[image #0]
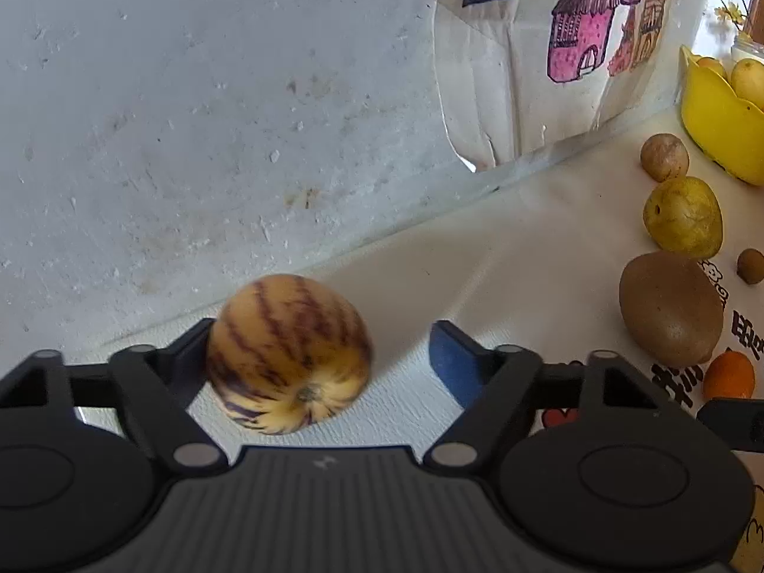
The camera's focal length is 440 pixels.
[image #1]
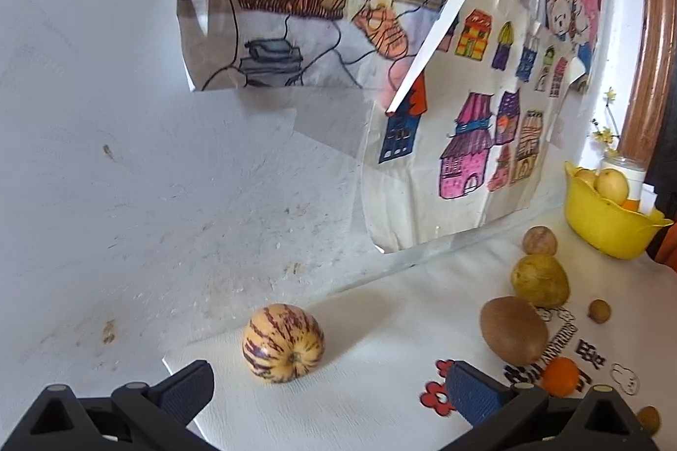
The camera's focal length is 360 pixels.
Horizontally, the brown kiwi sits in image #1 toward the right.
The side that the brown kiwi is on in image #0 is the right.
